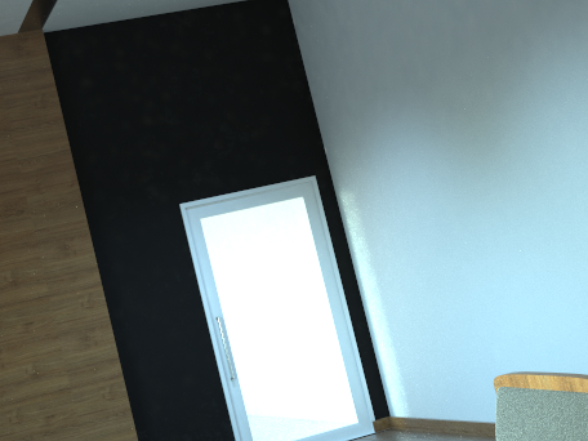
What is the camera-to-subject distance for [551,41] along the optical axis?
262 inches

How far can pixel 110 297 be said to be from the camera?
8.77 m

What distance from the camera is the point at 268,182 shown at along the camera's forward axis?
370 inches

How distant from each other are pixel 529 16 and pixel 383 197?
238 centimetres

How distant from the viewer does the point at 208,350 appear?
9011 mm

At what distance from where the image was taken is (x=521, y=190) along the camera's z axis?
23.6 ft

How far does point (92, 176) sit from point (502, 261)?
3239 millimetres

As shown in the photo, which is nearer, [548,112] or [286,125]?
[548,112]

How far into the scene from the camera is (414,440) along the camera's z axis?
8638mm

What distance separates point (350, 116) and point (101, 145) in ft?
6.45

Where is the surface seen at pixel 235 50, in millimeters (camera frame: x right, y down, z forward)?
(-486, -1396, 9440)

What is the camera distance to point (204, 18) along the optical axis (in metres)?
9.38

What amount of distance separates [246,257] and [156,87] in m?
1.55

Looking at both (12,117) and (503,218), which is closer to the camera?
(503,218)

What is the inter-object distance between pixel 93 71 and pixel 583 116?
4.04m

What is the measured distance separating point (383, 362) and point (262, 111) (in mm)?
2280

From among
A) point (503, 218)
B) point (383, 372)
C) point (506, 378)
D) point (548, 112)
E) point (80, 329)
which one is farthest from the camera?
point (383, 372)

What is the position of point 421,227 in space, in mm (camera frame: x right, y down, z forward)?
(907, 53, 8420)

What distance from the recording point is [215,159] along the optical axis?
9.25 meters

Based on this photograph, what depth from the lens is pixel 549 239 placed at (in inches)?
278

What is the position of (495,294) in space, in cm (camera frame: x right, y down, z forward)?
(131, 49, 771)

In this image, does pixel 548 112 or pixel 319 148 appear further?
pixel 319 148

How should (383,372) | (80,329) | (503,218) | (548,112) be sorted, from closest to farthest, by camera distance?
(548,112) < (503,218) < (80,329) < (383,372)
